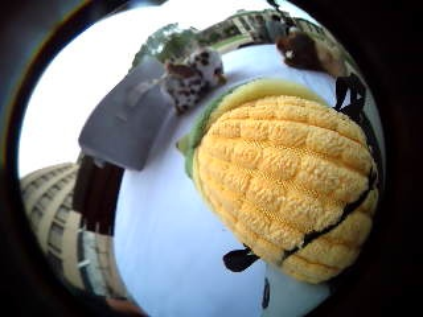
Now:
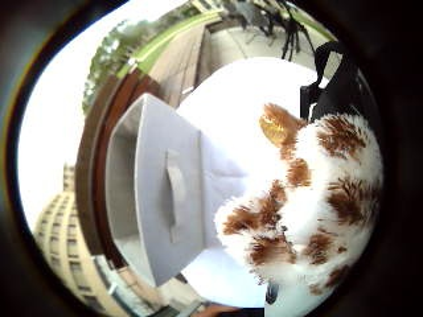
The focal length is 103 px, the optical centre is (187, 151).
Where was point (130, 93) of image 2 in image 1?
hidden
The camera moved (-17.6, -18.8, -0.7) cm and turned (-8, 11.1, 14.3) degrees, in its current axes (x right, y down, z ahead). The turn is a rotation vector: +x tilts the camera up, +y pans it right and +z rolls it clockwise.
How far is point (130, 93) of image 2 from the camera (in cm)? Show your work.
In image 1: hidden, so can't triangulate
Depth by eye ≈ 100.6 cm
